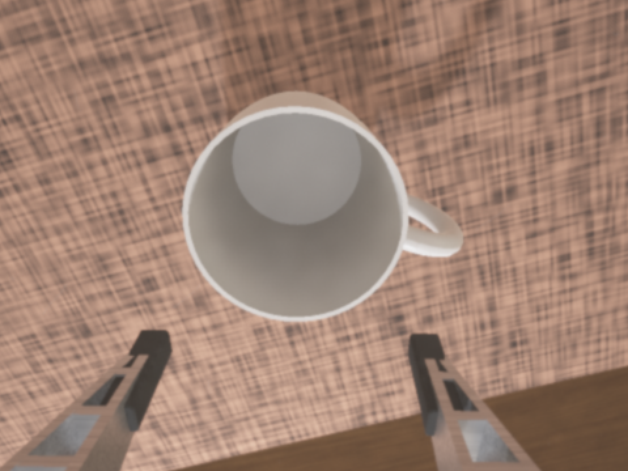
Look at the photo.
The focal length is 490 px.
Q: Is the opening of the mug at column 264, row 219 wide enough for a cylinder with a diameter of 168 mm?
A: nope
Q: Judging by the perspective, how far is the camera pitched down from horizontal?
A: about 69°
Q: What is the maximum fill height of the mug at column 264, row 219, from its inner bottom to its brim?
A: about 95 mm
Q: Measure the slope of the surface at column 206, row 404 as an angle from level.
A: about 0°
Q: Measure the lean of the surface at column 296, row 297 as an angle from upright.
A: about 0°
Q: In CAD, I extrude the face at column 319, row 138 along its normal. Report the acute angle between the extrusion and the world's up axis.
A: about 0°
